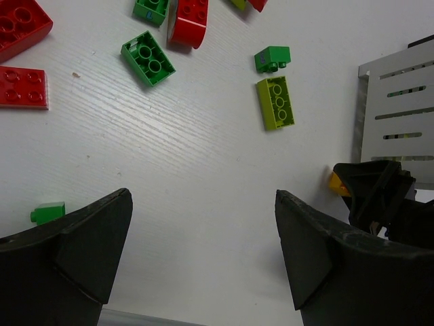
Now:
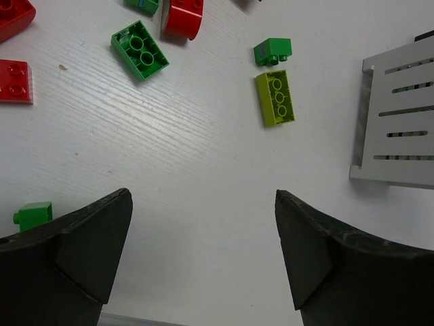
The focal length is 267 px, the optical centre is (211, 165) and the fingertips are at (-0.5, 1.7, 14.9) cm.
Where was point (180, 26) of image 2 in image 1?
[185, 35]
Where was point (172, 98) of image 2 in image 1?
[178, 104]
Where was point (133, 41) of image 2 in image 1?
[142, 50]
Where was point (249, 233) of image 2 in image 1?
[251, 234]
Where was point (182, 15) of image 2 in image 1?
[187, 25]
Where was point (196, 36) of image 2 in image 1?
[200, 45]
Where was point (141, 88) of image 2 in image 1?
[149, 94]
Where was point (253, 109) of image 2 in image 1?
[254, 113]
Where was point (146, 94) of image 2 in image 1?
[154, 100]
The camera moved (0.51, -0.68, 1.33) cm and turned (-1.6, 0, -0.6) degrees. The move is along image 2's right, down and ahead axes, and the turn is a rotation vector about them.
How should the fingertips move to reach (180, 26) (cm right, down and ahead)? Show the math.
Same point in image 1: (185, 35)
Lens distortion: small
With the camera's turn undone = (185, 35) rotated by (1.6, 0, 0.6) degrees = (186, 25)
Disparity in x = 186 - 180 = 6 px, too small to triangulate
Estimated depth ≈ 25.7 cm
Right of the camera ≈ -3.1 cm
Down from the camera ≈ -13.5 cm
From the fingertips = (right, down, depth) - fingertips = (-3.1, -13.5, 25.7) - (-0.5, 1.7, 14.9) = (-2.6, -15.2, 10.8) cm
If I closed now, would that point be between the fingertips? no
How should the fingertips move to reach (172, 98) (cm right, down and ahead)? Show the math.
Same point in image 1: (178, 104)
Lens distortion: small
With the camera's turn undone = (178, 104) rotated by (1.6, 0, 0.6) degrees = (178, 96)
Disparity in x = 178 - 172 = 6 px, too small to triangulate
Estimated depth ≈ 28.7 cm
Right of the camera = (x - centre x) · depth / focal length = (172 - 211) · 28.7 / 267 = -4.2 cm
Down from the camera = (y - centre y) · depth / focal length = (98 - 165) · 28.7 / 267 = -7.2 cm
From the fingertips = (right, down, depth) - fingertips = (-4.2, -7.2, 28.7) - (-0.5, 1.7, 14.9) = (-3.7, -8.9, 13.8) cm
If I closed now, would that point be between the fingertips? no
